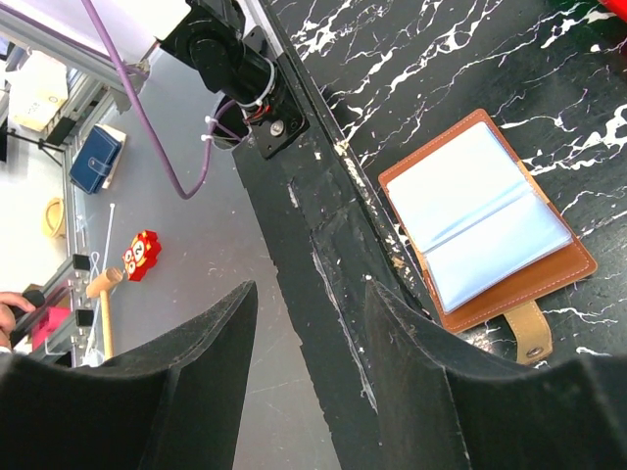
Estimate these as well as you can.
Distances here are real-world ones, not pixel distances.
> How far is pixel (438, 259) from pixel (279, 237)? A rough figure will do.
The vector from pixel (438, 259) to pixel (279, 237) has a length of 18 centimetres.
> which one closer to camera, pixel (279, 237) or pixel (333, 395)?
Of pixel (279, 237) and pixel (333, 395), the one in front from the camera's view is pixel (333, 395).
> Find the depth of pixel (414, 239). A rough figure will do.
The distance from the camera to pixel (414, 239) is 32 centimetres.
> Pixel (427, 270) further away than pixel (365, 33)? (yes/no)
No
